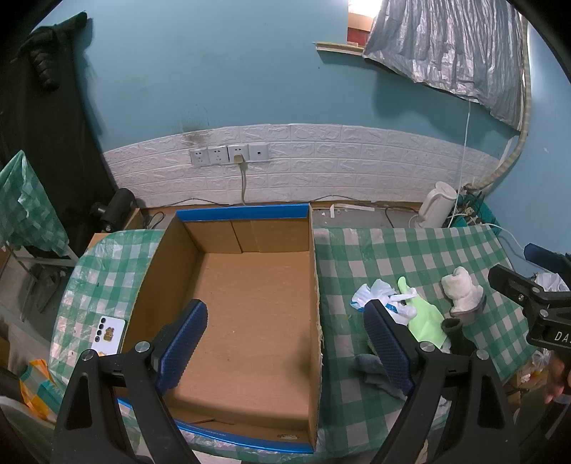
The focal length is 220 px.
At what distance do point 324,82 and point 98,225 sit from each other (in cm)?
114.6

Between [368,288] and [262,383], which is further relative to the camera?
[368,288]

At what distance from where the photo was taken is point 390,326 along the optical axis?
0.08 meters

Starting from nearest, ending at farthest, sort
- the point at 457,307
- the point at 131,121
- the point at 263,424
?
the point at 263,424, the point at 457,307, the point at 131,121

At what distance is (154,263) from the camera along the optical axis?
278mm

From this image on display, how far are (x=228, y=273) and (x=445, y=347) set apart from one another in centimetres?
39.4

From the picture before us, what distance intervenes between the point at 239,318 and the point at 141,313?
152mm

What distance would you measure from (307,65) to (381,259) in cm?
65.8

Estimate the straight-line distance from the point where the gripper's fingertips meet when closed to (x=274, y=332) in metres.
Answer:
0.21

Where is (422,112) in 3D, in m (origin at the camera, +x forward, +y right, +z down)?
(0.646, 0.559, -0.518)

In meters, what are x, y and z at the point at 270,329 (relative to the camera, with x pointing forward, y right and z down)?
(0.312, -0.021, 0.133)

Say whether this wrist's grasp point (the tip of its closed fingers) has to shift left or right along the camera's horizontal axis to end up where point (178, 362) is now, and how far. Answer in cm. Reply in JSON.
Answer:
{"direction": "left", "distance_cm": 4.2}

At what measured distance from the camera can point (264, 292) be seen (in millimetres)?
353

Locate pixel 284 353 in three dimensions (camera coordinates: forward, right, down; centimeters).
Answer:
(28.6, 0.1, 16.2)

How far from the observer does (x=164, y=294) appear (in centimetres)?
29.3

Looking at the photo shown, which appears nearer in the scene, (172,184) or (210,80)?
(210,80)

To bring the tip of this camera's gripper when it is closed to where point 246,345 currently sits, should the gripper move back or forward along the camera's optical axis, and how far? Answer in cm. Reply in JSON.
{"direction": "forward", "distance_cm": 16.5}

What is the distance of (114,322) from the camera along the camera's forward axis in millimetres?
310

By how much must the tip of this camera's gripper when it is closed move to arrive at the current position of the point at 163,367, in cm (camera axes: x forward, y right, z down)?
(-7.0, -4.3, 1.1)

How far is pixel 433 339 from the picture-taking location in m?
0.26

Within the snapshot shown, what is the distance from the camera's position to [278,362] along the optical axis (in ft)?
0.91

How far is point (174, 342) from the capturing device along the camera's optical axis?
0.234 feet

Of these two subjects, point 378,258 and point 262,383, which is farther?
point 378,258

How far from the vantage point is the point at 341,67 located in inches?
22.03

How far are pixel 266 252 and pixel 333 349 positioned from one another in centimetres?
20.9

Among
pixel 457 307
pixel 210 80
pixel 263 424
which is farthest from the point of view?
pixel 210 80

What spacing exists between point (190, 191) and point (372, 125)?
2.814ft
